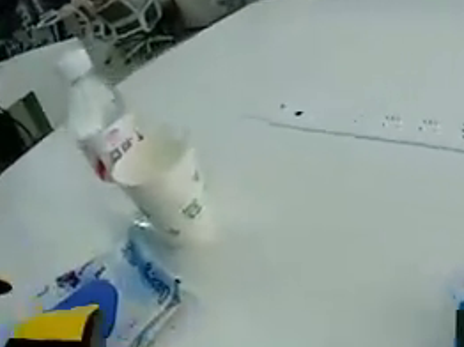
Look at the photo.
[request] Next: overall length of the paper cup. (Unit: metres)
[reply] ~0.107 m
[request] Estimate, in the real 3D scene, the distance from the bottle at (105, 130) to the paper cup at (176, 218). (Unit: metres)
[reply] ~0.098 m
